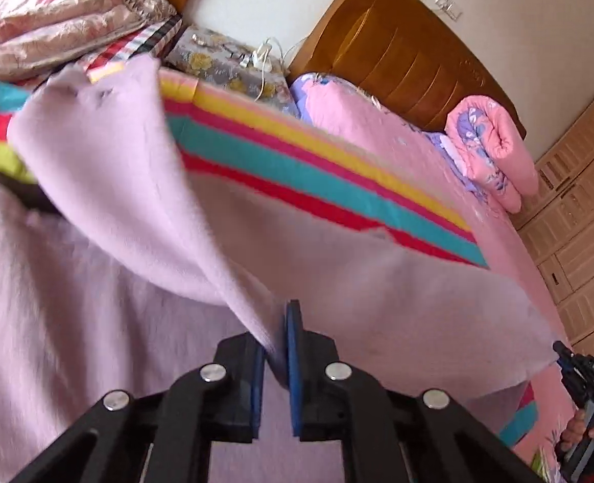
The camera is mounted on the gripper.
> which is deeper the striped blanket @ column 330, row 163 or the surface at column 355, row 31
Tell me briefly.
the surface at column 355, row 31
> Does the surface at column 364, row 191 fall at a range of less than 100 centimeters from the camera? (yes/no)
yes
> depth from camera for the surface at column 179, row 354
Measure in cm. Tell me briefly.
Roughly 18 centimeters.
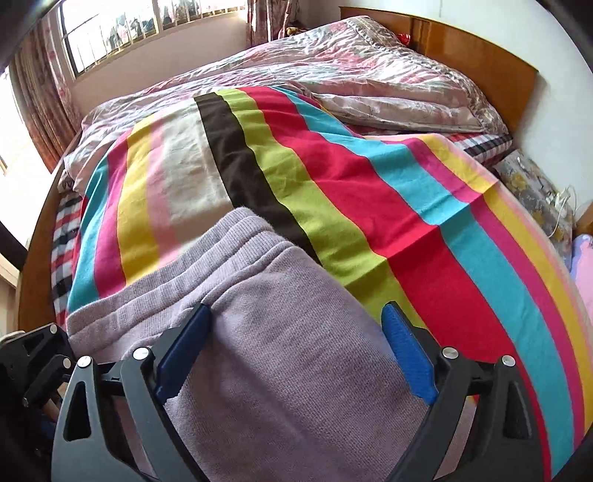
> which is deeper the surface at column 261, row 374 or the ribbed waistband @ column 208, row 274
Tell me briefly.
the ribbed waistband @ column 208, row 274
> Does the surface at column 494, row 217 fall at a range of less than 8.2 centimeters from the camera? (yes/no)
no
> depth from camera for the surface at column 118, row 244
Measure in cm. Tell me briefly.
Roughly 19 centimeters.
